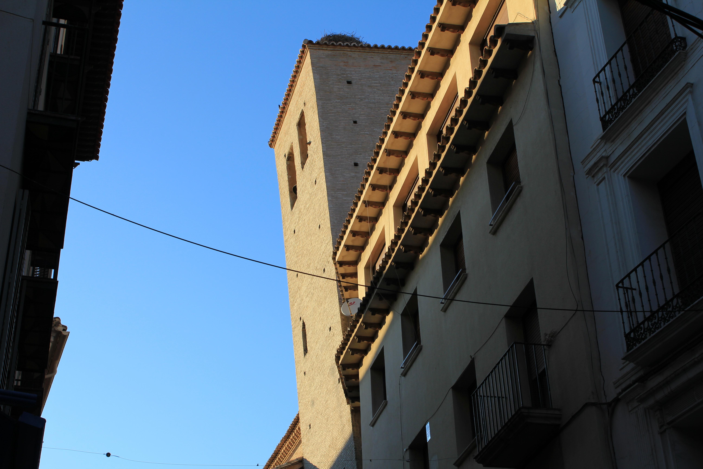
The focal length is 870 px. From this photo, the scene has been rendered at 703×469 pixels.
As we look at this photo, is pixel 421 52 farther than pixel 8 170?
Yes

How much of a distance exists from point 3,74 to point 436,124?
9567 mm

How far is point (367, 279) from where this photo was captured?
65.4 feet

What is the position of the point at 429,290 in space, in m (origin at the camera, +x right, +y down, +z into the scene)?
(1.31, 0.95, 14.71)

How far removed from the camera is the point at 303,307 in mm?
26094

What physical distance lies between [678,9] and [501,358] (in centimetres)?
499

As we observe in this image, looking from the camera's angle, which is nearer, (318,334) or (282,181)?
(318,334)

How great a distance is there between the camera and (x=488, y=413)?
10414 millimetres

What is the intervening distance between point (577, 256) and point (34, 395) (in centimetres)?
618

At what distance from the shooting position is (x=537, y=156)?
10922 mm

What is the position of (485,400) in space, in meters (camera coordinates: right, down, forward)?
(1.63, 2.02, 10.61)

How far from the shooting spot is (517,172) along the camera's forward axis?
11977 mm

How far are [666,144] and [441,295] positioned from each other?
590 cm

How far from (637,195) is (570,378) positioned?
2072 mm

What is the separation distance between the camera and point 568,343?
375 inches

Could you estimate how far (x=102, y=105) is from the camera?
14.0 metres

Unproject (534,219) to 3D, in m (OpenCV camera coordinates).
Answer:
(2.25, -0.18, 10.71)

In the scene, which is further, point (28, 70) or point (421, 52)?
point (421, 52)

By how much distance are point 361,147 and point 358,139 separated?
1.17 ft

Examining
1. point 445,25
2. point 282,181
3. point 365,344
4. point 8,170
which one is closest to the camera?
point 8,170

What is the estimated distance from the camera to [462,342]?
12758 mm

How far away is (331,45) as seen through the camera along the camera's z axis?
28.4 m

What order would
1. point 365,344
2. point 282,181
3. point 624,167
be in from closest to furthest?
point 624,167 → point 365,344 → point 282,181
